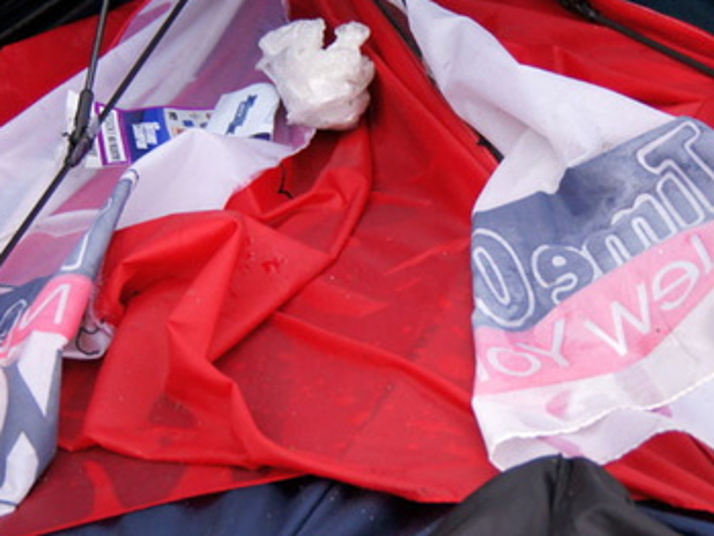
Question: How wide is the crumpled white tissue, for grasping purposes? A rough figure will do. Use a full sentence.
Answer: The true width of the crumpled white tissue is 0.1 m.

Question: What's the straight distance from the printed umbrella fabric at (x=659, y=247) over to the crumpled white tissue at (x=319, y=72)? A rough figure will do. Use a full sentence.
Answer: Going straight from the printed umbrella fabric at (x=659, y=247) to the crumpled white tissue at (x=319, y=72) covers 0.4 m.

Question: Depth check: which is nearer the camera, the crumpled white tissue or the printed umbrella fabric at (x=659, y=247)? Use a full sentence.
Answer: Between the crumpled white tissue and the printed umbrella fabric at (x=659, y=247), the lens is nearest to the printed umbrella fabric.

